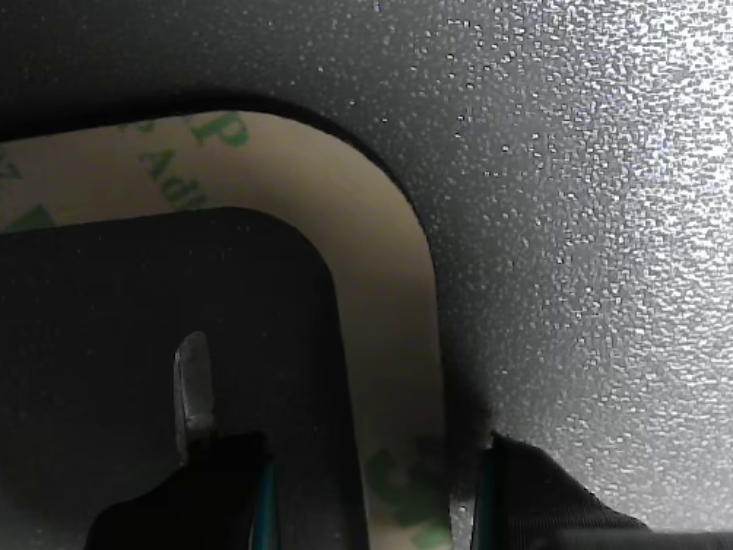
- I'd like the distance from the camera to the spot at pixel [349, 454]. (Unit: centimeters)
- It's roughly 12.9 cm from the lens.
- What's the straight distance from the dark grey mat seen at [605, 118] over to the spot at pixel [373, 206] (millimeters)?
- 29 mm or so.
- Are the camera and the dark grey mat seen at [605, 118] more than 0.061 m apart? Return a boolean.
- True
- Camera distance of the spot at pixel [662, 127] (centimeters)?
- The camera is 11.2 cm from the spot at pixel [662, 127].
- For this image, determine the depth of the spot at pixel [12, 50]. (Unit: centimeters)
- Depth: 10.5 cm.
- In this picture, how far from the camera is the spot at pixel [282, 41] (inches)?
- That's 4.2 in.
